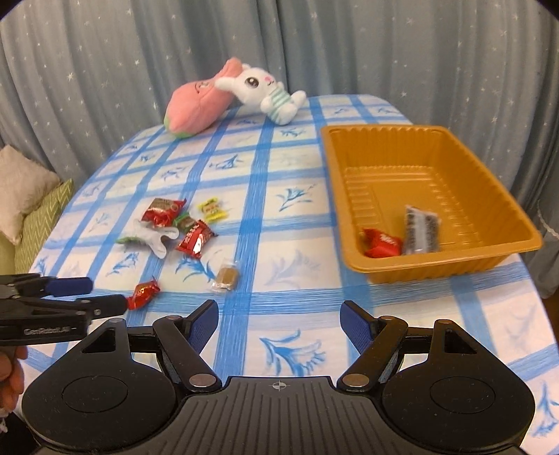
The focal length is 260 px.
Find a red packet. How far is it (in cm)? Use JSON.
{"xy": [201, 232], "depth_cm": 31.1}
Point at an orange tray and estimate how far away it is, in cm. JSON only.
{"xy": [383, 169], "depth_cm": 37.5}
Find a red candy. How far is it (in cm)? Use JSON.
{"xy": [383, 245], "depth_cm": 23.4}
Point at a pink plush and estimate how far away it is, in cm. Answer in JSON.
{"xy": [196, 103], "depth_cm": 51.5}
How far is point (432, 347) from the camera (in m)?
0.07
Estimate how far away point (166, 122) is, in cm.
54.9
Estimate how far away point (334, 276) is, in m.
0.26
